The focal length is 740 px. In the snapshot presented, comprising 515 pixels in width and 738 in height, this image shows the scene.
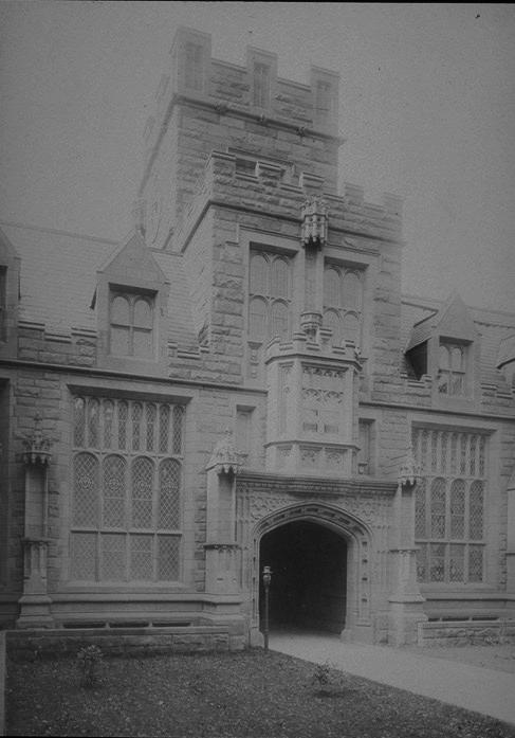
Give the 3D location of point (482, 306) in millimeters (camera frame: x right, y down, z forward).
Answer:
(7457, -2066, 24641)

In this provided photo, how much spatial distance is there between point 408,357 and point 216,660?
32.2 ft

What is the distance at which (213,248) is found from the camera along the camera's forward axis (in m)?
16.6

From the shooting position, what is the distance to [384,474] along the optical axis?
17.2 m

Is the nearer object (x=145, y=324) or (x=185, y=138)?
(x=145, y=324)

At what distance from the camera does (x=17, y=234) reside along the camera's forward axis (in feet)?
57.3

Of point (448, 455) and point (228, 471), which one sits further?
point (448, 455)

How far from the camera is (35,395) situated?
48.0 feet

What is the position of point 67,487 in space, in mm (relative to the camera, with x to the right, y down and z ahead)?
(-3740, 2327, 14625)

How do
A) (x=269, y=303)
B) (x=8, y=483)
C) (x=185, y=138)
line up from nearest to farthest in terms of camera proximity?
(x=8, y=483) < (x=269, y=303) < (x=185, y=138)

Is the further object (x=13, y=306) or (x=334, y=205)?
(x=334, y=205)

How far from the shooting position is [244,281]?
1684 centimetres

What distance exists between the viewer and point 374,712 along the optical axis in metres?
9.57

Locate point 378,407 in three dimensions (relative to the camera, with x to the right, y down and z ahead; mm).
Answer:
(2842, 898, 17547)

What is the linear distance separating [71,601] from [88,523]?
5.00 ft

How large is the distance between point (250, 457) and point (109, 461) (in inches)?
120

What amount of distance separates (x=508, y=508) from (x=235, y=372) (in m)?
7.83

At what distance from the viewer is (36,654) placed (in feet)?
38.9

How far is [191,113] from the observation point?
21250 mm

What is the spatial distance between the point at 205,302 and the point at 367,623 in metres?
7.80

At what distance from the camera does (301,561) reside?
19.1 metres

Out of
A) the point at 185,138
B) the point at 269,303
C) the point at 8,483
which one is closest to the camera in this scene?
the point at 8,483

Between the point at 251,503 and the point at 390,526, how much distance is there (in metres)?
3.31
